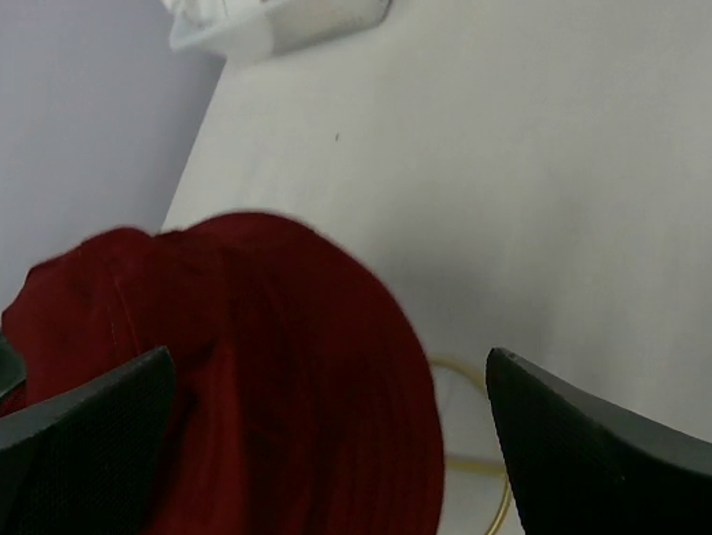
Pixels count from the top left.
the spot at pixel (283, 206) camera distance (centimeters):
60.0
measured depth of the spot at pixel (658, 374) (centimeters):
29.4
the spot at pixel (45, 440) depth from viewpoint (centimeters):
8.1
the spot at pixel (480, 320) camera range (centimeters):
38.2
depth margin the spot at pixel (4, 242) over the spot at pixel (686, 59) (centimeters):
37.6
the spot at pixel (347, 507) distance from lens (centimeters):
20.3
